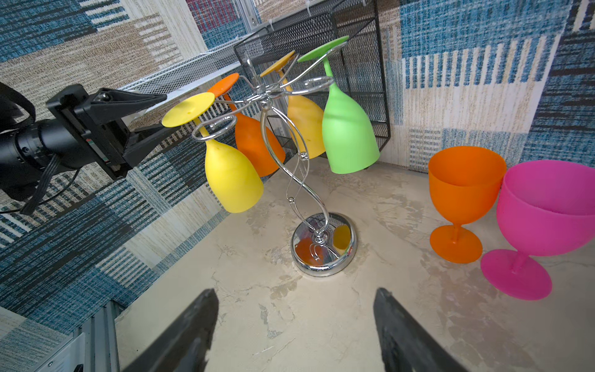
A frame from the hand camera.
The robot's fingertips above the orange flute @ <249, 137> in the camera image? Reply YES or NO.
NO.
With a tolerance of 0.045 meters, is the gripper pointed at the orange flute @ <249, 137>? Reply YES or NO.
NO.
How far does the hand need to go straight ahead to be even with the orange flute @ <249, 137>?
0.314 meters.
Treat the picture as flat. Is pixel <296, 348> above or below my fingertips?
Below.
